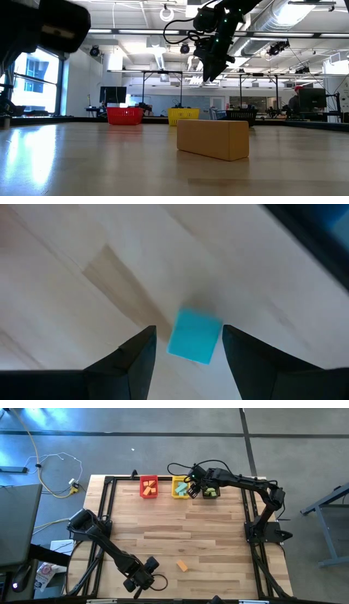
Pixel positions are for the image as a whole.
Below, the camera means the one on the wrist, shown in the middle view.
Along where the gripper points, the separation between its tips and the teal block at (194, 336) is 0.5cm.
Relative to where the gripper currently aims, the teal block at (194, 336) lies 0.3cm to the right and 0.5cm down.
